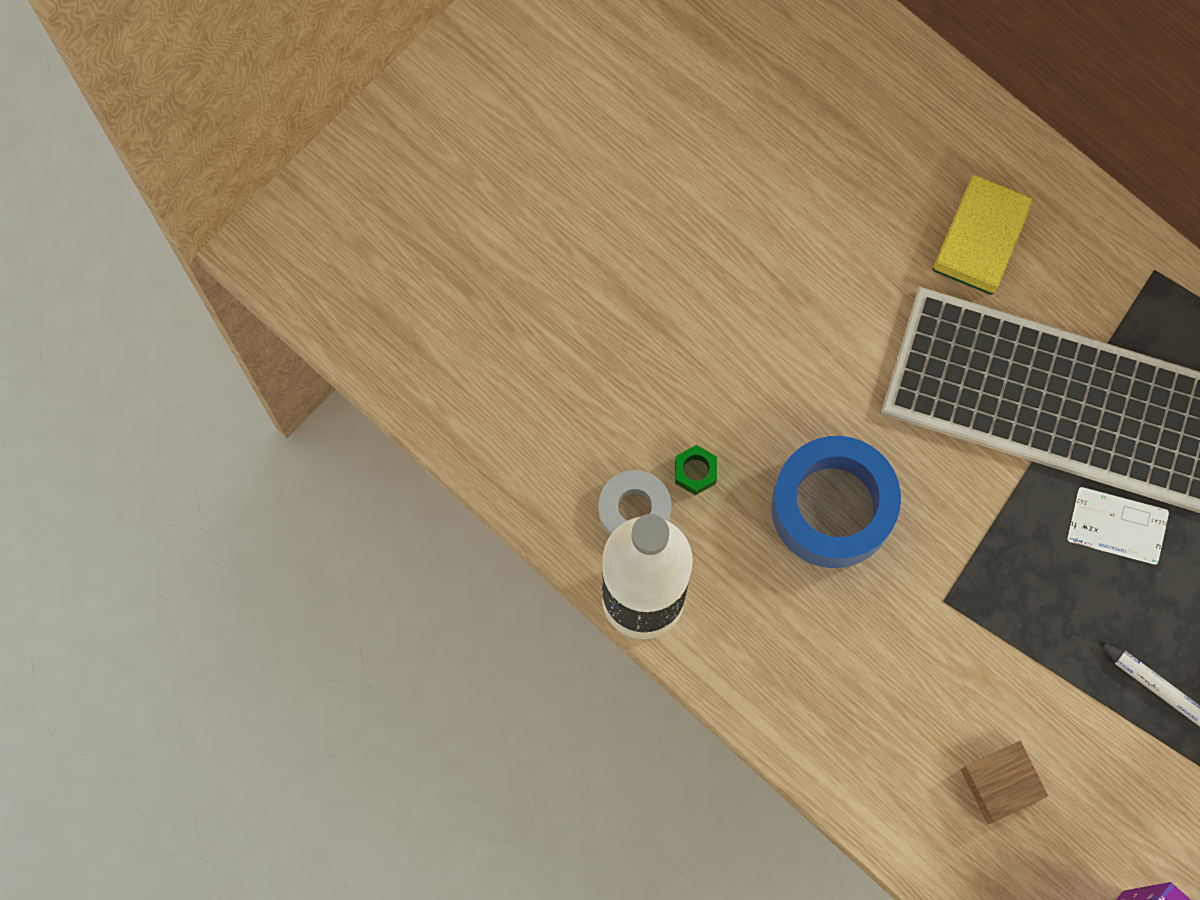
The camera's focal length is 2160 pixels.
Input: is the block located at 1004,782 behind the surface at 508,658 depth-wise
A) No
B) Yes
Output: A
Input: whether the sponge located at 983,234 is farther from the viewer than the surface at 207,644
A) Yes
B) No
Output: B
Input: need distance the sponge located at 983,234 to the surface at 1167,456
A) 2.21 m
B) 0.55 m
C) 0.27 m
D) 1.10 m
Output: C
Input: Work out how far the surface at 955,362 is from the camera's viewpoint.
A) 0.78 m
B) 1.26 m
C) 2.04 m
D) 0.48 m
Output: C
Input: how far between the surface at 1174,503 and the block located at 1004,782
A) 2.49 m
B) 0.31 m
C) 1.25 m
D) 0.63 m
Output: B
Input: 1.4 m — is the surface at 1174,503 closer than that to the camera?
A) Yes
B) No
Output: B
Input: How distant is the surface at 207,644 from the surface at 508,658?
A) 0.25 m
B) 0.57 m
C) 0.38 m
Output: C
